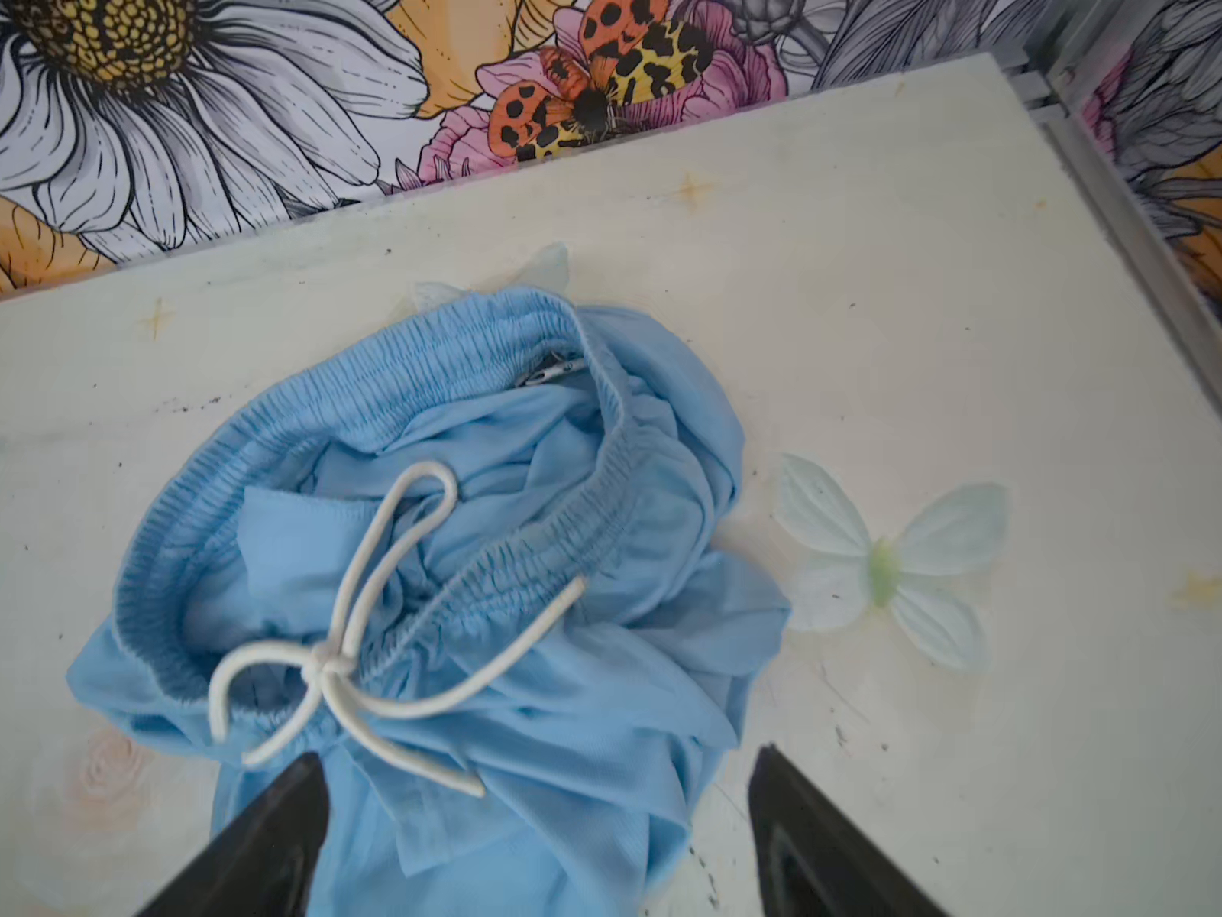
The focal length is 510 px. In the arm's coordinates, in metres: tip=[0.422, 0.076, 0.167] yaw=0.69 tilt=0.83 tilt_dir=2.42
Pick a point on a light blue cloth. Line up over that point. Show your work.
Light blue cloth: at (677, 657)
Spot straight below the gripper: (584, 723)
Error right in the picture ~ 0.038 m
Error up in the picture ~ 0.023 m
Picture right, in the arm's axes = (cos(yaw), sin(yaw)) = (cos(0.69), sin(0.69)) = (0.771, 0.637)
Picture up, in the arm's axes = (-sin(yaw), cos(yaw)) = (-0.637, 0.771)
Move = error right * picture right + error up * picture up = 0.038 * (0.771, 0.637) + 0.023 * (-0.637, 0.771) = (0.015, 0.042) m
New position = tip + move = (0.422, 0.076) + (0.015, 0.042) = (0.437, 0.118) m
Length of the move = sqrt(0.015**2 + 0.042**2) = 0.045 m
Already lined up (within 0.02 m)? 0.045 >= 0.02, so no
